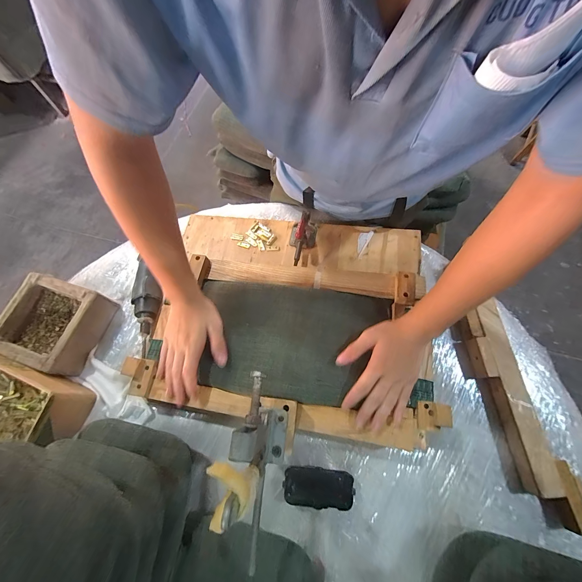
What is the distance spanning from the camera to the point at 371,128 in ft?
0.85

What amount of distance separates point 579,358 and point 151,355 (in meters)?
1.72

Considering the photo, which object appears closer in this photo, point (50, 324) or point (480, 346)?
point (480, 346)

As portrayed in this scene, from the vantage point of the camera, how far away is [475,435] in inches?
18.13

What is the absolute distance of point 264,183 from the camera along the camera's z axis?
111.4 cm

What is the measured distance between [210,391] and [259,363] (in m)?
0.10

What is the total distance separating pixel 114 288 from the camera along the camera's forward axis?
620mm

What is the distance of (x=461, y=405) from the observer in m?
0.48

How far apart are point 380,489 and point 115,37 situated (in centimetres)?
62.9

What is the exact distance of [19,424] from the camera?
1.692 feet

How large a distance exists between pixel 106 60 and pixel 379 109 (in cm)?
22.5

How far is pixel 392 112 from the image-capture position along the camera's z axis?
235 mm

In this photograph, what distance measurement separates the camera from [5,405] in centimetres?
52.0

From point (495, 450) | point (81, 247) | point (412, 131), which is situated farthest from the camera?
point (81, 247)

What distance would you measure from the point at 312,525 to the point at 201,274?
0.47 meters

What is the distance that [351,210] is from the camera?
572 mm

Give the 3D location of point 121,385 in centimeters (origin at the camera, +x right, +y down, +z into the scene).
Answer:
(-32.9, 18.4, 53.1)

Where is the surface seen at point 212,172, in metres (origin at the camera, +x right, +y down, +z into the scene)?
(-0.420, -0.635, 1.462)

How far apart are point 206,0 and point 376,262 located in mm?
479

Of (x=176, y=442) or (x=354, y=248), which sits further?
(x=354, y=248)

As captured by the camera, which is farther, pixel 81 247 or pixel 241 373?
pixel 81 247

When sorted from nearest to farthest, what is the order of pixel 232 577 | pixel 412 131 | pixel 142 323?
pixel 412 131, pixel 232 577, pixel 142 323

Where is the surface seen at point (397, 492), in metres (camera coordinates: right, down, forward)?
(0.173, 0.328, 0.444)
